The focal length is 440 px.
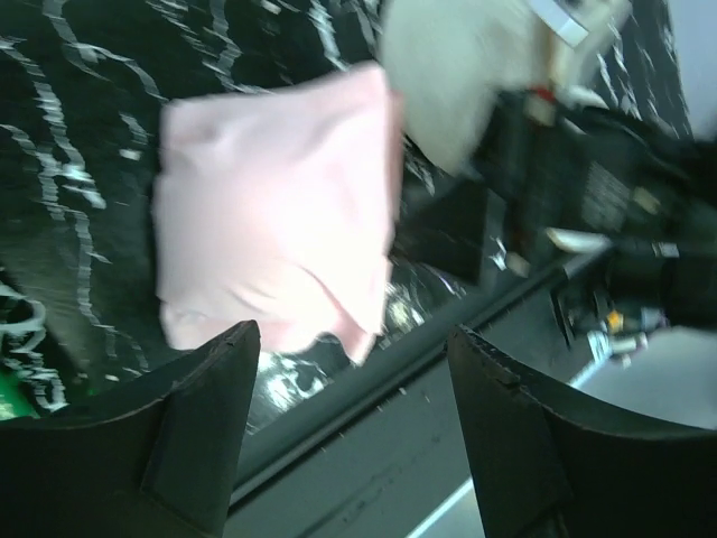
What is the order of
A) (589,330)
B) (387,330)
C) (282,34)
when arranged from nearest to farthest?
(282,34) < (387,330) < (589,330)

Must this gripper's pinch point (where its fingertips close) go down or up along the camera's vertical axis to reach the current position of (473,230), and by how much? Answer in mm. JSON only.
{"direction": "up", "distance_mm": 41}

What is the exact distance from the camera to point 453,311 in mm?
386

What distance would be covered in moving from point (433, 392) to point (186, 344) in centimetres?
20.9

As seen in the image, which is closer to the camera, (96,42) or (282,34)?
(96,42)

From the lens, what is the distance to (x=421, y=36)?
0.308 meters

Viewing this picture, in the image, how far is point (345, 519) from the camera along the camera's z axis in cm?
34.0

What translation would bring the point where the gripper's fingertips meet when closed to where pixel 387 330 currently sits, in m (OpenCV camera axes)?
(0.023, 0.026, 0.201)

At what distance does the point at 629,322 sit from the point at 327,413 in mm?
378

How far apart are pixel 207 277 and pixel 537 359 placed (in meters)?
0.338

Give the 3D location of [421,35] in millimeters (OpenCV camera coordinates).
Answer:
(44, -169, 308)

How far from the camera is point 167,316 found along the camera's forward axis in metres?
0.267

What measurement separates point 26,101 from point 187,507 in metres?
0.243

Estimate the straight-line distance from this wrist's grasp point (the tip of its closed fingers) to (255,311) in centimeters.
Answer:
11.8

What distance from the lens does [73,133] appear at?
23.9cm

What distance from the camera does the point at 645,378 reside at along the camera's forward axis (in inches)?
21.63

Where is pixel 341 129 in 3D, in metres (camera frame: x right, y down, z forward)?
(-0.011, -0.084, 0.254)

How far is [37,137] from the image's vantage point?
23.1 centimetres

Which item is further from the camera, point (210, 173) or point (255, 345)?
point (210, 173)

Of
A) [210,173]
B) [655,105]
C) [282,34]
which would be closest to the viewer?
[210,173]

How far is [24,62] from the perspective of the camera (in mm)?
227

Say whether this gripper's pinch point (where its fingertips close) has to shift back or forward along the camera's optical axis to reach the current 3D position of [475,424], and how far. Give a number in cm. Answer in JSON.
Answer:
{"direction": "back", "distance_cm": 3.8}

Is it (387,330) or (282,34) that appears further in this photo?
(387,330)

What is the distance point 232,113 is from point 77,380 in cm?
17.6

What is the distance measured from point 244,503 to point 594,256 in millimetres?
416

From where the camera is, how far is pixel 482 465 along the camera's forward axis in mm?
105

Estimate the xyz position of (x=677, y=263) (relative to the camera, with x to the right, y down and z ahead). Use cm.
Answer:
(30.2, -0.9, 41.1)
